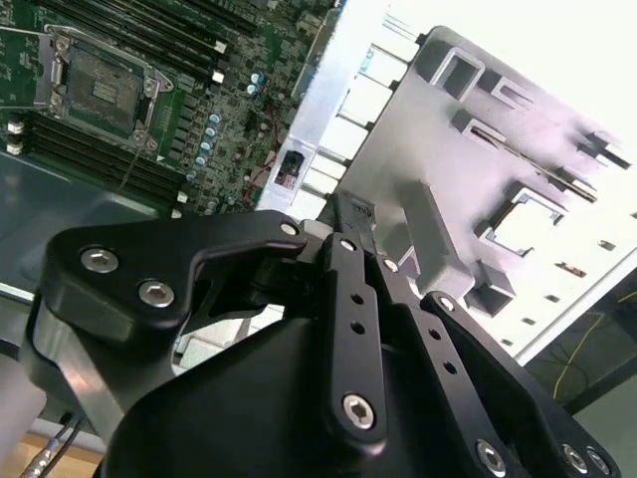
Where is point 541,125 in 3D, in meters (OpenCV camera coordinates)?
(0.195, -0.095, 0.338)

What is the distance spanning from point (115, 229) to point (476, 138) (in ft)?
1.008

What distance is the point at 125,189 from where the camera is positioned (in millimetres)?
373

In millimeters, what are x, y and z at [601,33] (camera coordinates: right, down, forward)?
(221, -157, 303)

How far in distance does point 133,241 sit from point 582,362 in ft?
6.560

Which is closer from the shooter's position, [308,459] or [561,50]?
[308,459]

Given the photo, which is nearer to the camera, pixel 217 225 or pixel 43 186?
pixel 217 225

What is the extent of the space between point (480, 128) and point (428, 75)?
6.4 cm

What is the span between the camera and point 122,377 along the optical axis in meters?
0.067

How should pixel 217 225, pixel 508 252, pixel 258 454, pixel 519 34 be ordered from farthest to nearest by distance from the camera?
1. pixel 508 252
2. pixel 519 34
3. pixel 217 225
4. pixel 258 454

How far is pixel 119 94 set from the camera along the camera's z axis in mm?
324

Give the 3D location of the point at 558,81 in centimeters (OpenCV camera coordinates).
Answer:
(19.9, -12.8, 32.1)

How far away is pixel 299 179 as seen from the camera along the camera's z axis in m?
0.199

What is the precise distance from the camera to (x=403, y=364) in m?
0.090

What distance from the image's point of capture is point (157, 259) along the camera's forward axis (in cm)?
8.0

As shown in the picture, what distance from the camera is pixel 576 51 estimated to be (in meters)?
0.309

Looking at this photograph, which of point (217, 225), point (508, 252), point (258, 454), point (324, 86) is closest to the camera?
point (258, 454)

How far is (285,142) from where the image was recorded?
7.44 inches

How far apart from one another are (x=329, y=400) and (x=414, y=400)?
2.6cm

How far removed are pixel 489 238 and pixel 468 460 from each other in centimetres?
35.6

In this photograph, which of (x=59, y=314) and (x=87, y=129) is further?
(x=87, y=129)

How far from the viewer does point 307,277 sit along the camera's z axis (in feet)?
0.376

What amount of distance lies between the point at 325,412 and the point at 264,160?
28.5 cm
